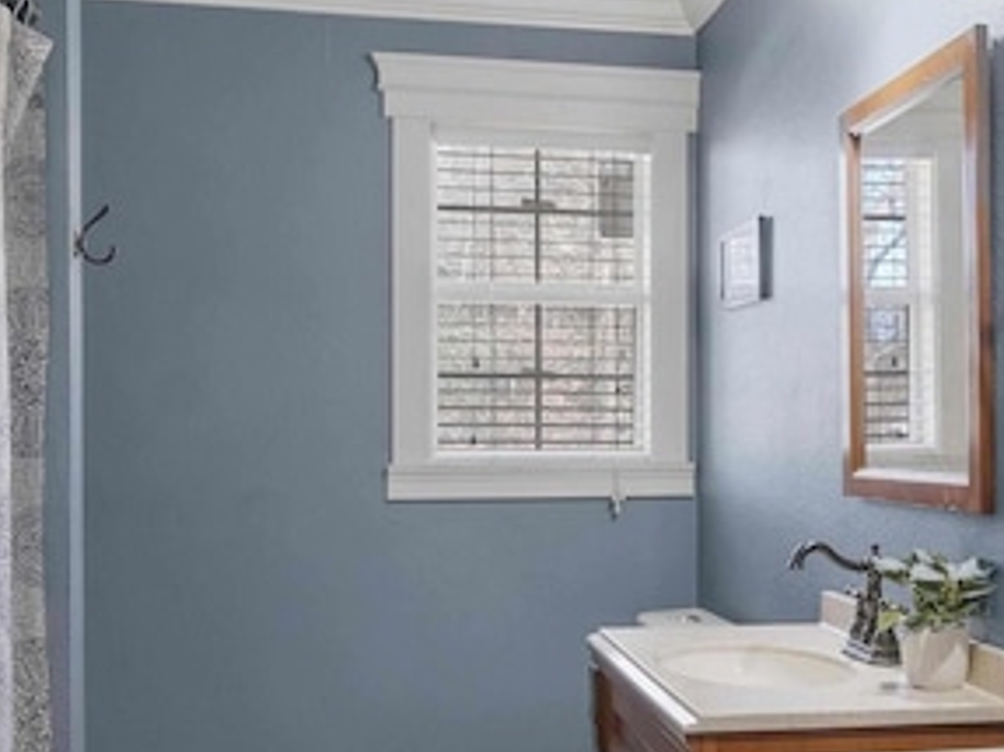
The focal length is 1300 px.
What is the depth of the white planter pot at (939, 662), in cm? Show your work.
Edge pixels: (900, 657), (970, 657)
Physical size ~ 10.2 cm
Size in the image = 970 - 900 = 70 px
Distance = focal length * physical size / size in the image = 1300 * 10.2 / 70 = 189.4 cm
